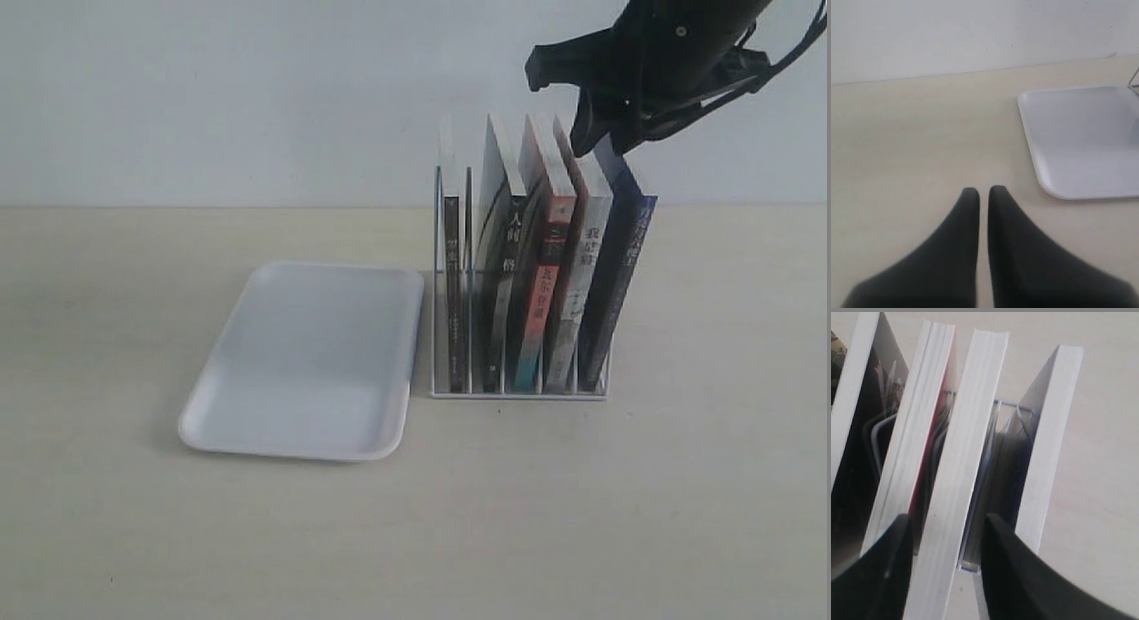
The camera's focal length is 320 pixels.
What's the image-vertical offset of the blue book at <1050, 440> from the gripper's line in the wrist camera?
up by 2.7 cm
Is the tan-spined book at <961, 473> less than 2.2 cm away from the gripper tips or not?
no
How far left or right of the fingertips is the blue book at <1050, 440>?
right by 4.6 cm
How far in front of the end effector tip, along its axis, is the blue book at <1050, 440>?
~3.4 cm
